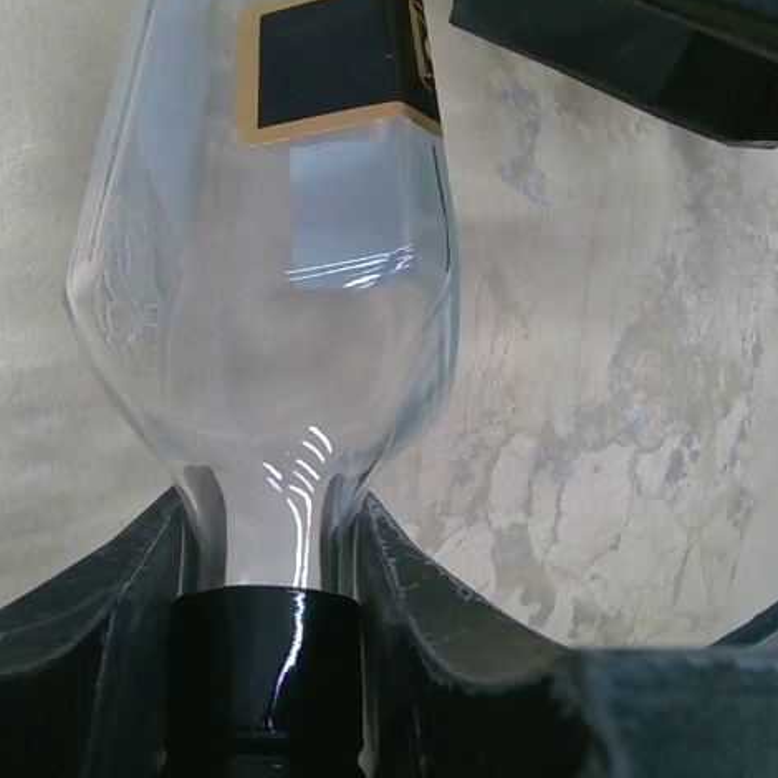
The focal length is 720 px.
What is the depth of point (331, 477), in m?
0.116
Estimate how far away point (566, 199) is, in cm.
34.2
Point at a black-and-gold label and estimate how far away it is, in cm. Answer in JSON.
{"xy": [335, 70], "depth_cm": 12.6}
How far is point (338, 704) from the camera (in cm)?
10.2
